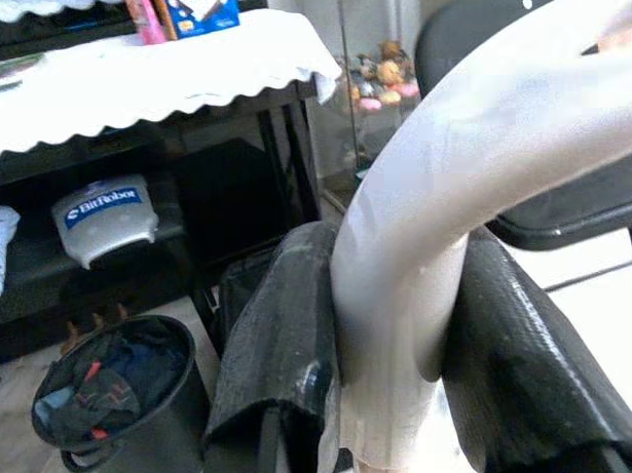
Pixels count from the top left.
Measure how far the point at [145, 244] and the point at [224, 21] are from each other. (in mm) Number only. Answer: 455
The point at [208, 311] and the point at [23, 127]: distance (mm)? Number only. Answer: 502
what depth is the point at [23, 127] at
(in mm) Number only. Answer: 674
